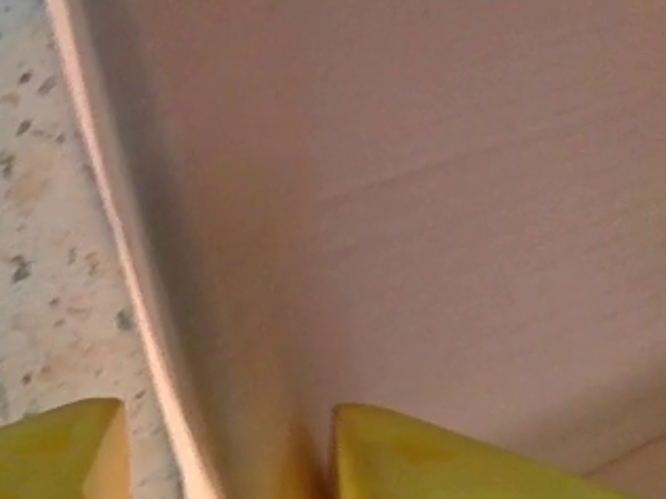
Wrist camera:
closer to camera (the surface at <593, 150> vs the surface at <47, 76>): the surface at <47, 76>
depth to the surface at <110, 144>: 3 in
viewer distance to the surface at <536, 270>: 6 in
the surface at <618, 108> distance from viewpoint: 6 in
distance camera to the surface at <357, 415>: 3 in
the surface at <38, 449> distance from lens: 3 in
